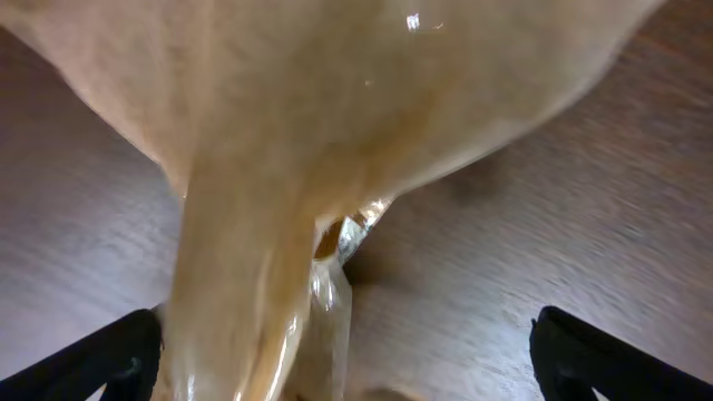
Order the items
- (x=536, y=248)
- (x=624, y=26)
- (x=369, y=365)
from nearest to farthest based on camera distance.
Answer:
(x=624, y=26)
(x=536, y=248)
(x=369, y=365)

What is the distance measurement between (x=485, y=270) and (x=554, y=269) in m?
0.023

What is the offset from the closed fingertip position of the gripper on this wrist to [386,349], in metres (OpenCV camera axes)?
(0.012, 0.025, 0.048)

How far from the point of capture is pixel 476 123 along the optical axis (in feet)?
0.345

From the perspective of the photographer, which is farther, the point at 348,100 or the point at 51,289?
the point at 51,289

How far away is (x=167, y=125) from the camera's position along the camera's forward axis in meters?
0.114

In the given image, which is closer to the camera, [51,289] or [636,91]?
[636,91]

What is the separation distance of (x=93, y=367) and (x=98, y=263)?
0.092 metres

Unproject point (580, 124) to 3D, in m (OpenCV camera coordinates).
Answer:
(0.064, -0.022, 0.103)

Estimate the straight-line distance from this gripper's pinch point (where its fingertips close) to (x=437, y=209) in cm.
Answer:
4.7

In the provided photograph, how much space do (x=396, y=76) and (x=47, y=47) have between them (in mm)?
109

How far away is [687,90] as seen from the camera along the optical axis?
9.7 centimetres

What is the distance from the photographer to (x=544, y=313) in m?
0.090

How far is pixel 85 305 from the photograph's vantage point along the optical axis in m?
0.155

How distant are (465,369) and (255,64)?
134 millimetres

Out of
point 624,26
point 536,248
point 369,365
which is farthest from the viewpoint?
point 369,365

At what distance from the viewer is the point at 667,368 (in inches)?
2.46

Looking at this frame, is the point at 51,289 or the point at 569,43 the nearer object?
the point at 569,43

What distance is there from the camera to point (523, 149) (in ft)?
0.354

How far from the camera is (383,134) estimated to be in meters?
0.107

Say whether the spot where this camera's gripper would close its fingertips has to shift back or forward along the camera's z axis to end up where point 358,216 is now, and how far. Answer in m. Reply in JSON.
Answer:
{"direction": "forward", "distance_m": 0.023}

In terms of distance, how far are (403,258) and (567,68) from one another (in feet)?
0.248

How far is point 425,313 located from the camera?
135 mm

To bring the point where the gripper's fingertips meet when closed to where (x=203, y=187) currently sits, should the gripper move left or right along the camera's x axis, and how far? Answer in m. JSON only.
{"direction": "left", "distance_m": 0.047}

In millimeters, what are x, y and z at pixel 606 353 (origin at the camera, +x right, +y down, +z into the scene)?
(47, 29, 68)

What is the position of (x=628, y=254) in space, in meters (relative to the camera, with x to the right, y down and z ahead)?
(0.088, 0.017, 0.116)
